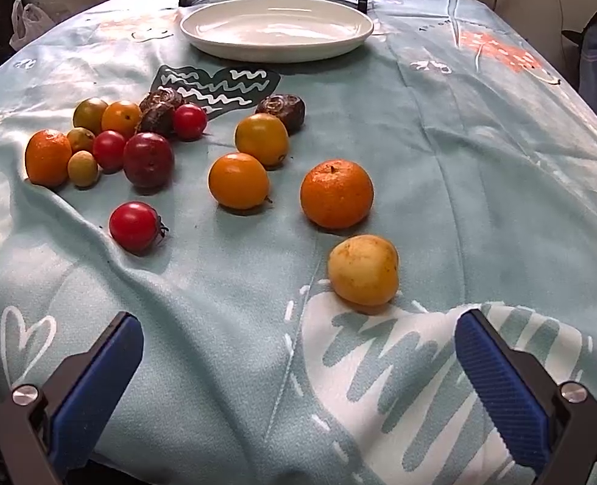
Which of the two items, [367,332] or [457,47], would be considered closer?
[367,332]

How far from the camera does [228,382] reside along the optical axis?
14.0cm

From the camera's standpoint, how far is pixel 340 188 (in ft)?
0.696

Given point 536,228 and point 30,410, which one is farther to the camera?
point 536,228

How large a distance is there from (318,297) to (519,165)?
0.636 feet

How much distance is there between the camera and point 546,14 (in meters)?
0.971

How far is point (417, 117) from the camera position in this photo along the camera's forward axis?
12.55 inches

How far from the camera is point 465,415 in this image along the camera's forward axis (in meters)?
0.142

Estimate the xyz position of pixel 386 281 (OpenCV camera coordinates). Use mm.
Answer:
(42, 19, 175)

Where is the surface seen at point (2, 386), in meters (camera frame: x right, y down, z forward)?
(-0.156, 0.081, 0.142)

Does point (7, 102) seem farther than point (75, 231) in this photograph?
Yes

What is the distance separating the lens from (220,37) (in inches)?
17.44

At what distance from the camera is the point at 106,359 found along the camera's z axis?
88 millimetres

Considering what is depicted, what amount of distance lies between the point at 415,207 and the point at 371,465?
0.166m

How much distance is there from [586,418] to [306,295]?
14.4 cm

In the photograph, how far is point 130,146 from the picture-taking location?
0.768 feet

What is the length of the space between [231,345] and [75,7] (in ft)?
5.802
